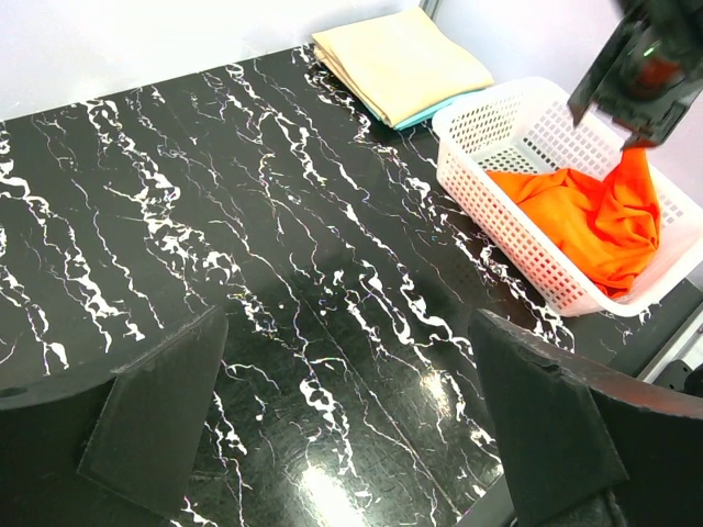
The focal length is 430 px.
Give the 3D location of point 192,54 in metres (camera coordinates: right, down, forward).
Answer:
(-0.243, -0.323, 0.642)

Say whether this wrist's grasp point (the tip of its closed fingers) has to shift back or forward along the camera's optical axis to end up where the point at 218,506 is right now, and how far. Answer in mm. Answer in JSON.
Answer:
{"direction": "forward", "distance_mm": 236}

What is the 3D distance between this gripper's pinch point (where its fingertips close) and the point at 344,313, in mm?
362

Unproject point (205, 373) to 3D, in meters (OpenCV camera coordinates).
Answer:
(-0.045, 0.033, 0.131)

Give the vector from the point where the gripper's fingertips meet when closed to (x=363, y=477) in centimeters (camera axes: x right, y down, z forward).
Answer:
(1.2, 18.8, 27.3)

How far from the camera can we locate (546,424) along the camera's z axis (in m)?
0.095

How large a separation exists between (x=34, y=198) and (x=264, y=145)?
0.291 meters

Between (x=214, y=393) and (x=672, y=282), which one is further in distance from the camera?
(x=672, y=282)

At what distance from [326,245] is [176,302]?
193mm

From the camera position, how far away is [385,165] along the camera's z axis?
64.7 centimetres

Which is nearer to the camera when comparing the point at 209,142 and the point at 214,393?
the point at 214,393

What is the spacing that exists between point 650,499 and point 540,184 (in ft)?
2.177

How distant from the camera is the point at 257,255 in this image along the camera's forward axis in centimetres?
52.5

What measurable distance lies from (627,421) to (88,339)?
0.486 metres

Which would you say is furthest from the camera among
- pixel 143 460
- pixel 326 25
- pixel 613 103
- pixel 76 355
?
pixel 326 25

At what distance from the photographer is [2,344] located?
1.367 ft

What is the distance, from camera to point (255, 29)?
2.219ft

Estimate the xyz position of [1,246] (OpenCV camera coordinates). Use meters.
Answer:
(-0.386, -0.023, 0.465)

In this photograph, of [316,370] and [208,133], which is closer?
[316,370]

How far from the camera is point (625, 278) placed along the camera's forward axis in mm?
538

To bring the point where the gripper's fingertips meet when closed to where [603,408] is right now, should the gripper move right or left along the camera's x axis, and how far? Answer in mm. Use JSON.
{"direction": "right", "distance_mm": 46}

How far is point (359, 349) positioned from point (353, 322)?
3.4 cm

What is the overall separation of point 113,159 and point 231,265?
22.0cm

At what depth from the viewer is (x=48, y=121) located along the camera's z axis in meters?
0.563

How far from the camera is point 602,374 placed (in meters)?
0.091

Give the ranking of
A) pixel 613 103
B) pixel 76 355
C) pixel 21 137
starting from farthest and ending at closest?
pixel 21 137, pixel 613 103, pixel 76 355

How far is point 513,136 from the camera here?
28.18 inches
